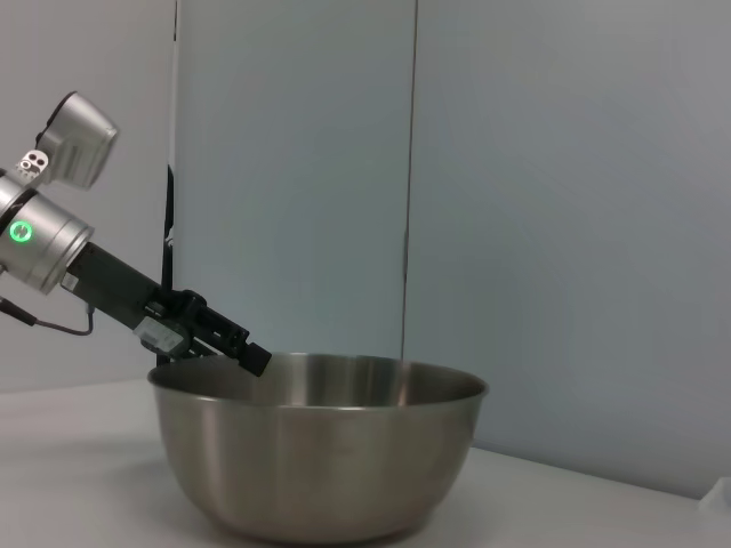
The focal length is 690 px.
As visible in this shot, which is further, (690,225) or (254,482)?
(690,225)

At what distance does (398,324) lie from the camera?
72.9 cm

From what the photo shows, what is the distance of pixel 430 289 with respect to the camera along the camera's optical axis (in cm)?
70.3

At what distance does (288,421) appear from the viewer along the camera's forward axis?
375 millimetres

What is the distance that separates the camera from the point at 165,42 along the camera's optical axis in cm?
90.9

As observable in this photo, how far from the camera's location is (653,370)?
0.576m

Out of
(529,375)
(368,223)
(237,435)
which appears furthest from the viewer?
(368,223)

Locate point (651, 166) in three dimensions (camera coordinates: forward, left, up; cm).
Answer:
(57.1, -22.8, 9.0)

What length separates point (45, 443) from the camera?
0.606 metres

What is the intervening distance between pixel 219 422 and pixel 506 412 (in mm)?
347

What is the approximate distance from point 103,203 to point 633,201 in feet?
2.044

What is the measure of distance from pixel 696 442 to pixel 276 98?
569 mm

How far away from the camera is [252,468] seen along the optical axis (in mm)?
385

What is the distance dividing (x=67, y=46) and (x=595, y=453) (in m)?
0.723

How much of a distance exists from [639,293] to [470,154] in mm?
205

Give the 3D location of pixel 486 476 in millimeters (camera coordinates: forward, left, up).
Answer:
(582, -94, -168)

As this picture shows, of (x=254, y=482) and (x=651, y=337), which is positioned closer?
(x=254, y=482)

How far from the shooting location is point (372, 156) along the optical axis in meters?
0.740

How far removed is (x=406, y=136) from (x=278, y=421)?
41.4cm

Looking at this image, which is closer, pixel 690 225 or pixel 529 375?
pixel 690 225

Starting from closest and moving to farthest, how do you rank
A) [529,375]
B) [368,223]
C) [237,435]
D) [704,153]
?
[237,435]
[704,153]
[529,375]
[368,223]

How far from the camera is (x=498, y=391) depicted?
662mm

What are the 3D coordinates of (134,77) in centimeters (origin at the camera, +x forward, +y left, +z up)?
(88.2, 30.2, 25.1)
